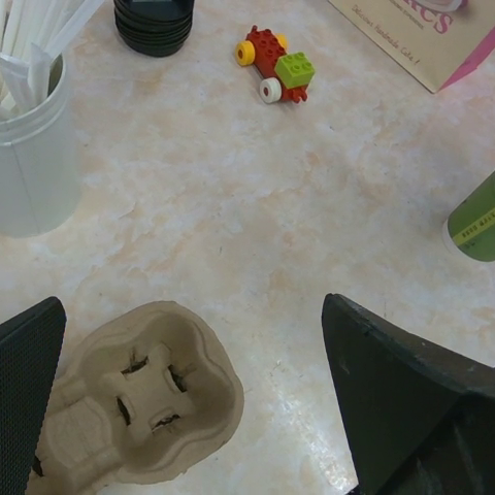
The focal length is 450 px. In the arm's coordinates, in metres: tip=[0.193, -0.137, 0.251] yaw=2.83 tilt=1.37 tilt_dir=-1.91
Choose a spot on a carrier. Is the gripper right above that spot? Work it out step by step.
Carrier: pixel (161, 383)
Going straight down, the gripper lands at: (153, 403)
Error right in the picture ≈ 0.005 m
Error up in the picture ≈ 0.014 m
Picture right, in the arm's axes = (cos(yaw), sin(yaw)) = (cos(2.83), sin(2.83)) = (-0.952, 0.307)
Picture up, in the arm's axes = (-sin(yaw), cos(yaw)) = (-0.307, -0.952)
Move = error right · picture right + error up · picture up = 0.005 · (-0.952, 0.307) + 0.014 · (-0.307, -0.952) = (-0.009, -0.012) m
Goal = tip + move = (0.193, -0.137) + (-0.009, -0.012) = (0.184, -0.149) m
Length of the move = √((-0.009)² + (-0.012)²) = 0.015 m
Lined up (within 0.02 m)? 0.015 < 0.02, so yes
